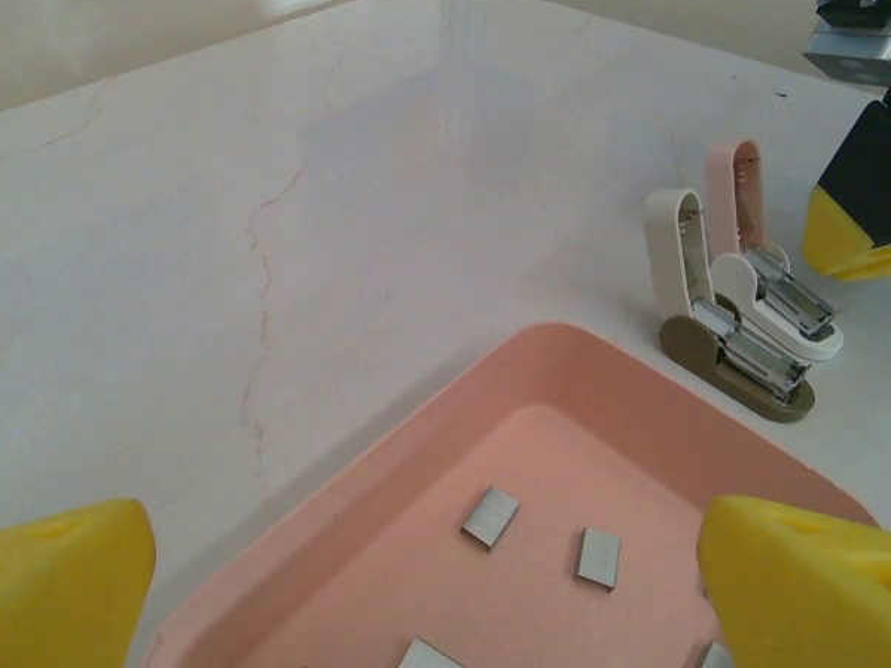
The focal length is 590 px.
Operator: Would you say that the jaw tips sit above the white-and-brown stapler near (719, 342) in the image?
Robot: No
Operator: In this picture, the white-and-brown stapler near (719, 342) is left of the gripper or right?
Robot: Right
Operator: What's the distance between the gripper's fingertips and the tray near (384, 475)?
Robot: ~10.0 centimetres
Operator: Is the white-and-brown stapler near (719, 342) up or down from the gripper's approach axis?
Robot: Down
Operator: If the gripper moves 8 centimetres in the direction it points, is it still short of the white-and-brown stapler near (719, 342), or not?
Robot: Yes
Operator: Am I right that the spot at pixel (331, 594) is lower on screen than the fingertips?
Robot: Yes
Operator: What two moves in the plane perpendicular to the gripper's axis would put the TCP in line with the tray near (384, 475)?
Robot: Left 1.2 centimetres; down 5.9 centimetres
